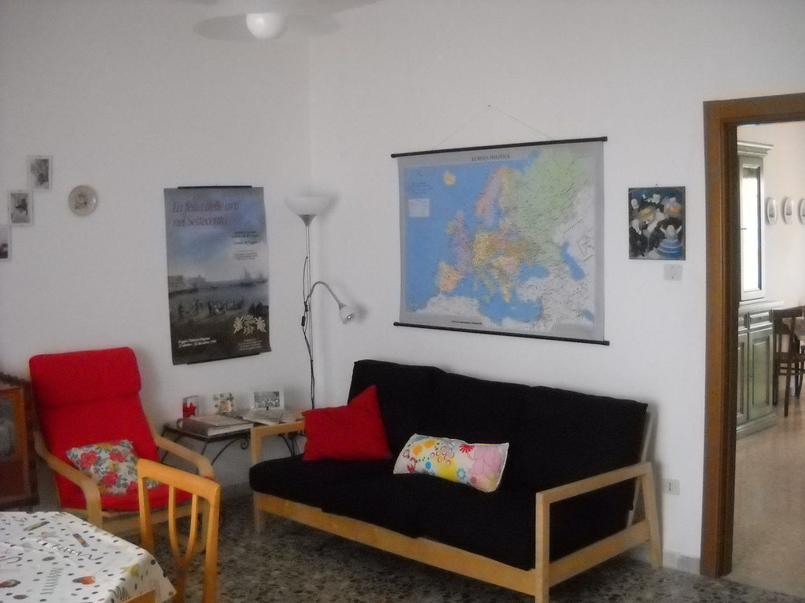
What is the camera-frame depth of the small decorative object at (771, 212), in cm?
859.6
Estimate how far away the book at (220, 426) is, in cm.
524.5
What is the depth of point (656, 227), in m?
4.298
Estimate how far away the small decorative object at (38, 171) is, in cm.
475.7
